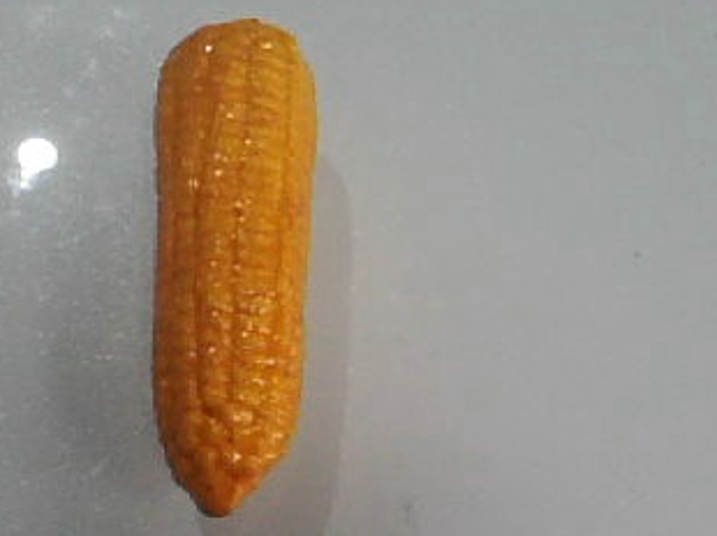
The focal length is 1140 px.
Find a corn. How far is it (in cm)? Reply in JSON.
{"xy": [234, 116], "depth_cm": 30.0}
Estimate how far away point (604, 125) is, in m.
0.36
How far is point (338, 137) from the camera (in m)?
0.35
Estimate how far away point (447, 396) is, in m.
0.33
